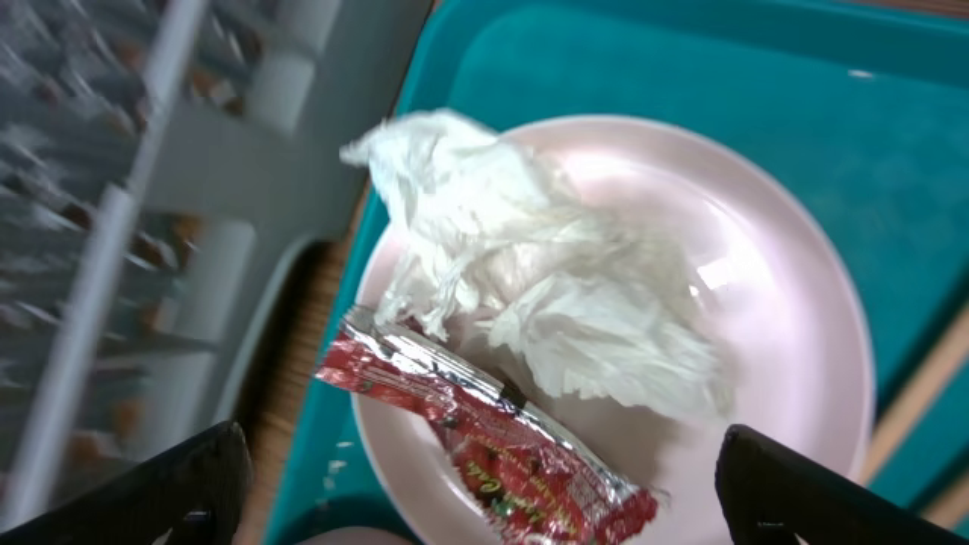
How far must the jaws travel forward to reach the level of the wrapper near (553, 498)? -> Approx. 6.2 centimetres.
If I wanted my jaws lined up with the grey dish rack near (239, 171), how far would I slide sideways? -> 8.4 centimetres to the left.
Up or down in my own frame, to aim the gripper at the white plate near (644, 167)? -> Up.
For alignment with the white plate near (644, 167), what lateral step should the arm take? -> 6.0 centimetres to the right.
